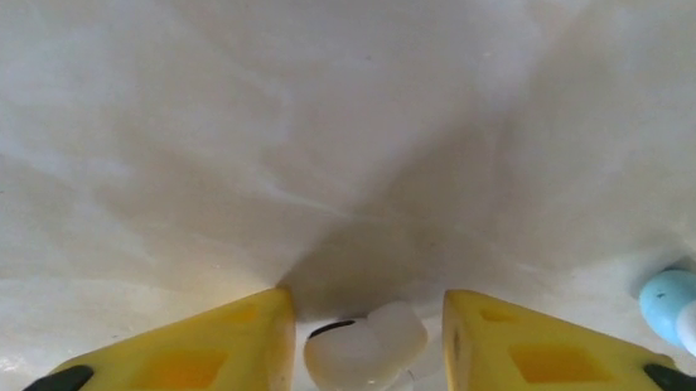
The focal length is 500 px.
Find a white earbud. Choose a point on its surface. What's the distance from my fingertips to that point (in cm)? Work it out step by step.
Where the fingertips would meet: pixel (370, 313), depth ≈ 9.3 cm
White earbud: pixel (367, 361), depth ≈ 8.6 cm
Forward = object depth - fingertip depth = 8.6 - 9.3 = -0.7 cm
Right of the fingertips ≈ -0.1 cm
Down from the fingertips ≈ 0.6 cm
Total distance = √(forward² + right² + down²) = √((-0.7)² + (-0.1)² + 0.6²) = 0.9 cm
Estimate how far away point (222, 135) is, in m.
0.069
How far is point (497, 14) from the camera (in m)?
0.066
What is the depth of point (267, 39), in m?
0.063
